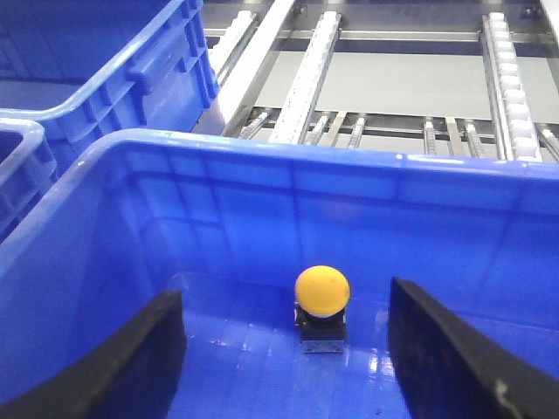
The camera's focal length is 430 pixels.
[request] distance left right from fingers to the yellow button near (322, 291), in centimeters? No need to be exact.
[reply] The left-right offset of the yellow button near (322, 291) with respect to the end effector is 3 cm right.
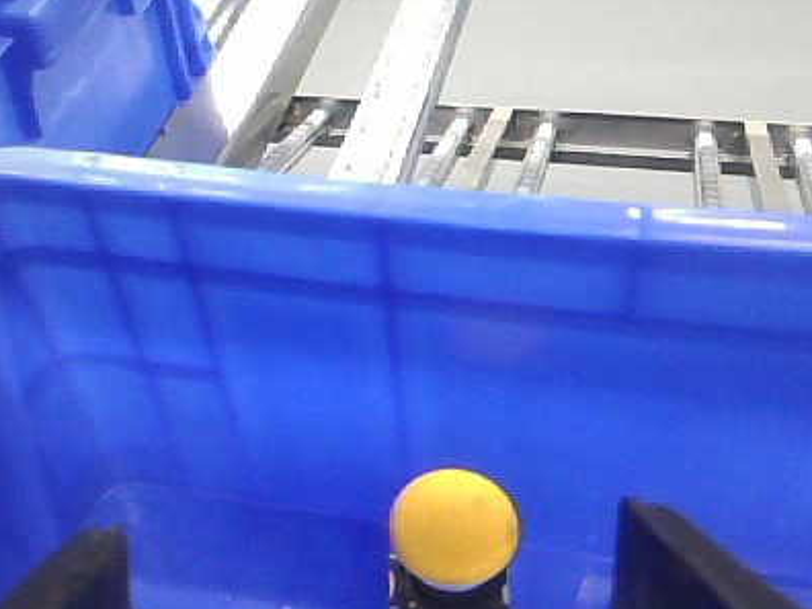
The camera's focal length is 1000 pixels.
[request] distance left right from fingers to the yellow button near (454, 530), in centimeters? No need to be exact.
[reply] The left-right offset of the yellow button near (454, 530) with respect to the end effector is 3 cm right.
